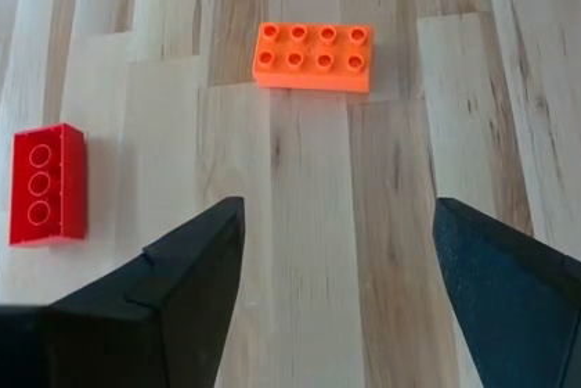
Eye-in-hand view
Gripper fingertips — closer to the red block at <49, 182> or the small orange rectangular plastic brick at <310, 56>? Tell me briefly.
The small orange rectangular plastic brick is the closer one.
